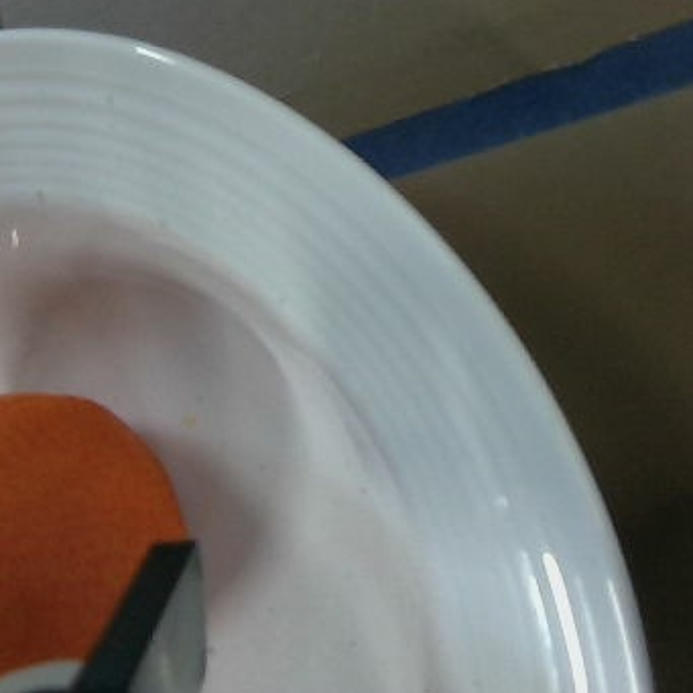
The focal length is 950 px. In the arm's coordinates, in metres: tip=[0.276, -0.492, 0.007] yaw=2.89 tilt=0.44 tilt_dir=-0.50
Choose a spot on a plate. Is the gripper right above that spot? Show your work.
Plate: at (74, 212)
Where the gripper would land: (480, 557)
Gap right in the image ≈ -0.071 m
Gap up in the image ≈ 0.061 m
Image right, in the arm's axes = (cos(yaw), sin(yaw)) = (cos(2.89), sin(2.89)) = (-0.969, 0.249)
Image up, in the arm's axes = (-sin(yaw), cos(yaw)) = (-0.249, -0.969)
Move = gap right × image right + gap up × image up = -0.071 × (-0.969, 0.249) + 0.061 × (-0.249, -0.969) = (0.054, -0.077) m
New position = tip + move = (0.276, -0.492) + (0.054, -0.077) = (0.330, -0.569) m
Length of the move = √(0.054² + (-0.077)²) = 0.094 m
Lined up (within 0.02 m)? 0.094 ≥ 0.02, so no
